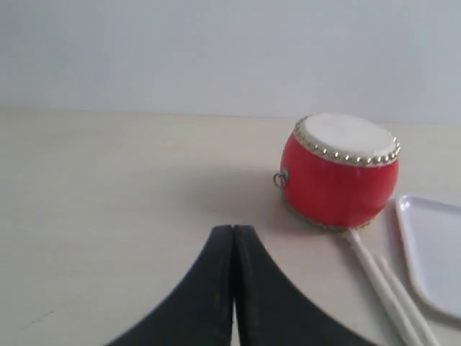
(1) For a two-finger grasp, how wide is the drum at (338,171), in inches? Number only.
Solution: 5.3
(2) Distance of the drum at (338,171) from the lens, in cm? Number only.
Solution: 38.3
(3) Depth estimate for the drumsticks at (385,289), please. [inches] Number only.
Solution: 14.1
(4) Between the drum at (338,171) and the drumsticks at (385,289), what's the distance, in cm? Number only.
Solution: 12.5
